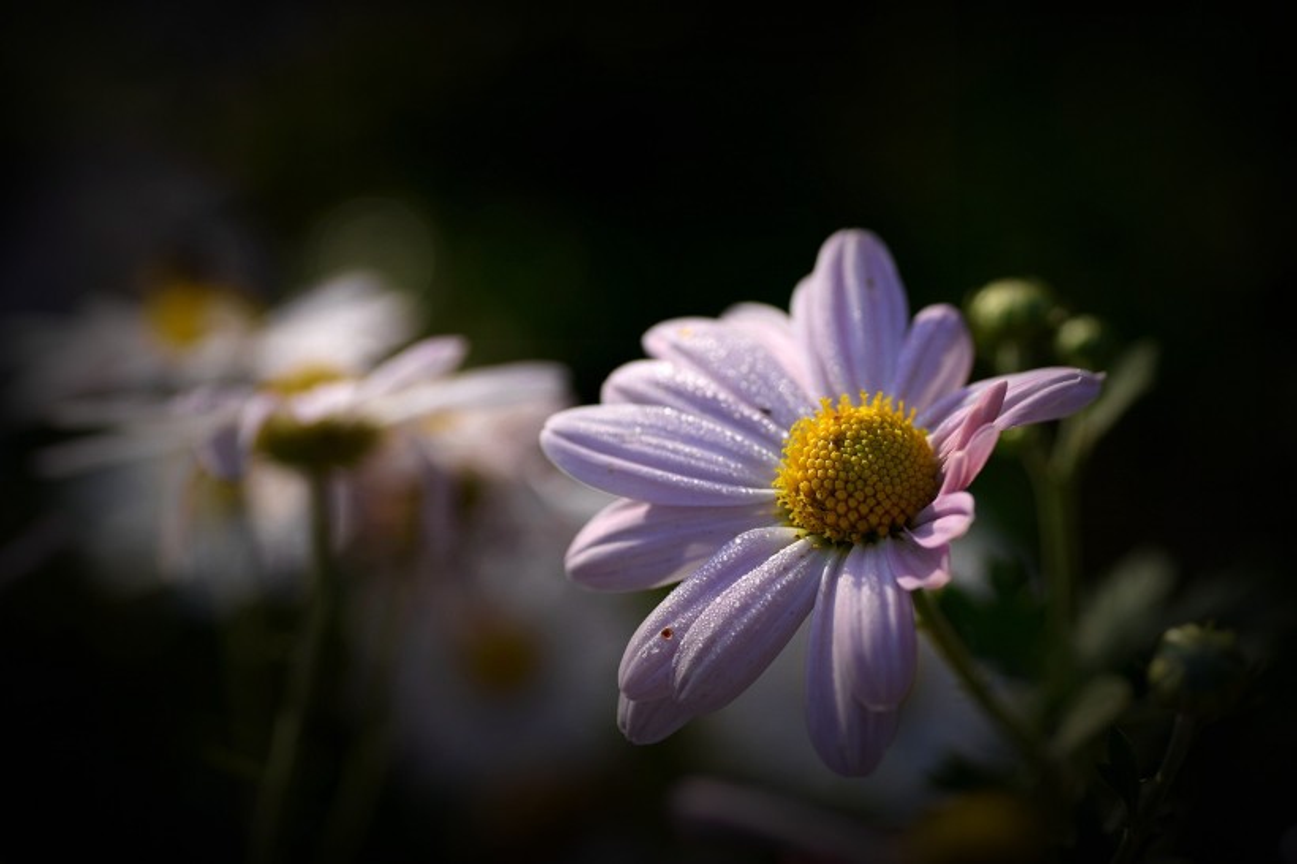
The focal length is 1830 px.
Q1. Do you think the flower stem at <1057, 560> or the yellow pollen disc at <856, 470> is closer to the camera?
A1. The yellow pollen disc.

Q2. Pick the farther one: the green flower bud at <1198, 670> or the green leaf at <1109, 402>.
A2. The green leaf.

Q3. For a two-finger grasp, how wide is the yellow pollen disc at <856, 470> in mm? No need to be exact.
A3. 14 millimetres.

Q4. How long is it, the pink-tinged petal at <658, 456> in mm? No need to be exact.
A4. 21 millimetres.

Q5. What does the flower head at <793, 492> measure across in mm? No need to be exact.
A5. 47 millimetres.

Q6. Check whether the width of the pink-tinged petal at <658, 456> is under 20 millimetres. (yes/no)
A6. Yes.

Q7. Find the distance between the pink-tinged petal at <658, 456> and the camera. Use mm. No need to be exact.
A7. 166 millimetres.

